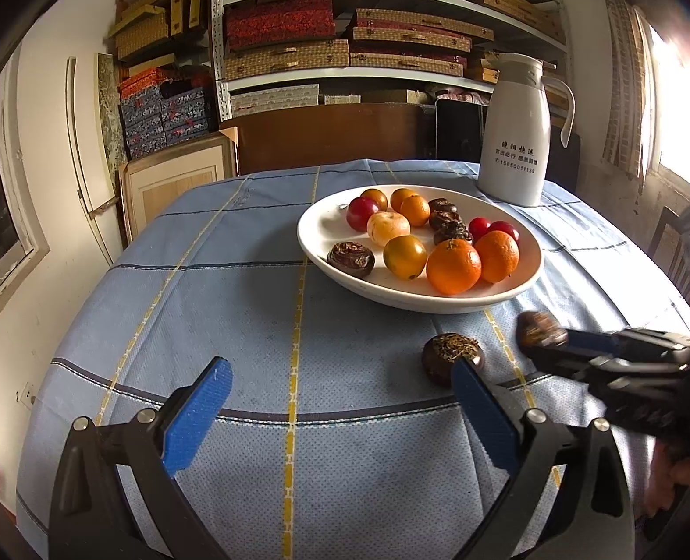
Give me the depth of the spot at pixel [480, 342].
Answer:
approx. 7.2 inches
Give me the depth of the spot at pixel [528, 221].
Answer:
approx. 14.0 inches
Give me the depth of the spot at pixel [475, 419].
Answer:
approx. 3.3 inches
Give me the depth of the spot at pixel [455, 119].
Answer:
approx. 37.5 inches
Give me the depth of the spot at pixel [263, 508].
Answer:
approx. 3.8 inches
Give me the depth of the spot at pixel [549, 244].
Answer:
approx. 11.7 inches
